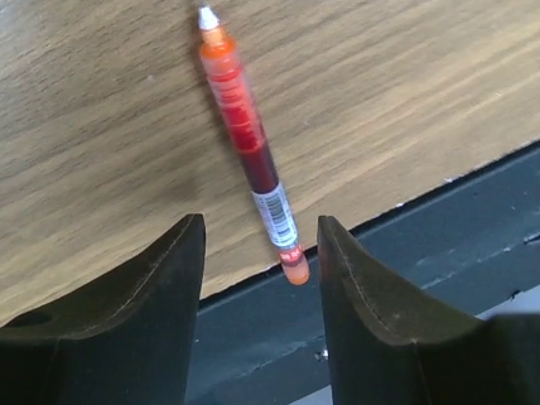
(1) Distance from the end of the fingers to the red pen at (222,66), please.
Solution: ~0.052 m
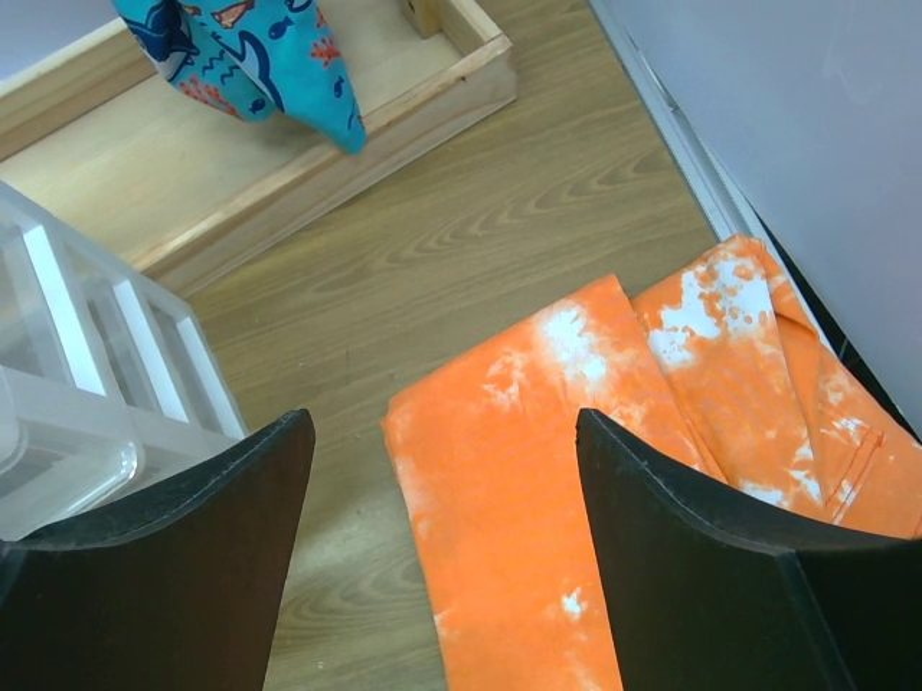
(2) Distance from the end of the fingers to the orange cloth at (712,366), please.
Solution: ~0.232 m
